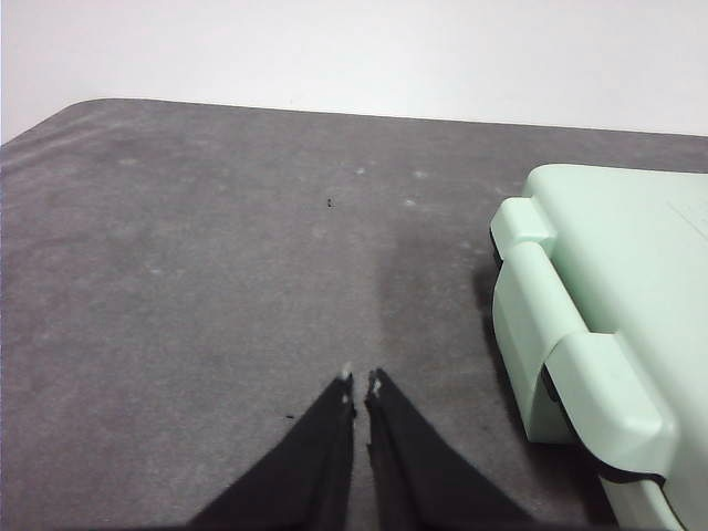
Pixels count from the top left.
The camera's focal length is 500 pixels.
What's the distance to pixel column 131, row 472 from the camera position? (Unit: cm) It's 22.7cm away.
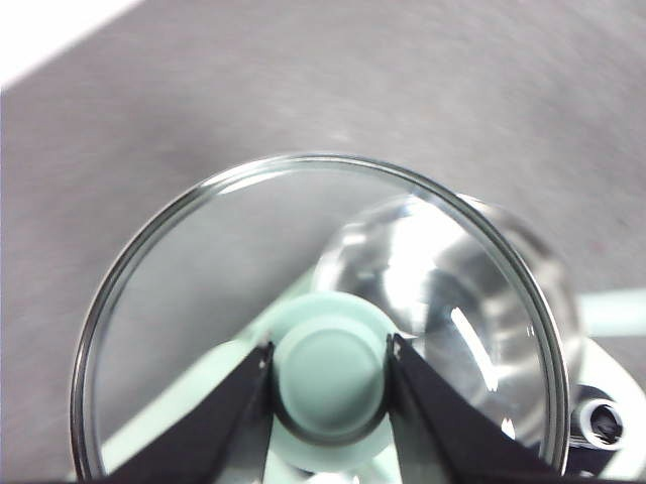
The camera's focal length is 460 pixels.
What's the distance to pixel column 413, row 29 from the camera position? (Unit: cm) It's 51.1cm away.
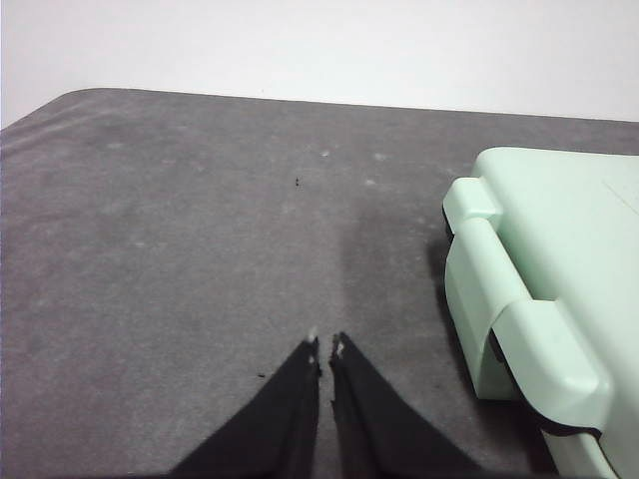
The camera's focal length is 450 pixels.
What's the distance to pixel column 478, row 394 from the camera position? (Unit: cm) It's 24.9cm away.
